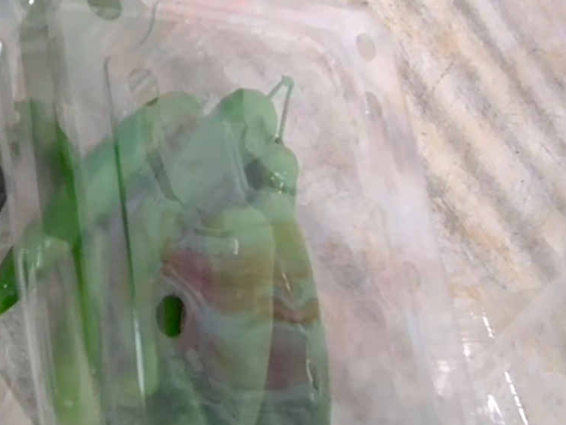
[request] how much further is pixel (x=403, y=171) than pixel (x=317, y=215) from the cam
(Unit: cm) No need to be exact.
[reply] Close to 4 cm.
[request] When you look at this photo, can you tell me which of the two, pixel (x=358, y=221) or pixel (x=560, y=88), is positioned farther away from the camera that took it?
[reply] That would be pixel (x=560, y=88).
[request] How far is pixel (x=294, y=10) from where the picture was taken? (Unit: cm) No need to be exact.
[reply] It's roughly 26 cm from the lens.
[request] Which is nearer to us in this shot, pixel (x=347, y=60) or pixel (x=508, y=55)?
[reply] I'd say pixel (x=347, y=60).
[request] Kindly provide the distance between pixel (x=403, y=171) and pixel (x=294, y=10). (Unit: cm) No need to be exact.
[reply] Roughly 10 cm in a straight line.
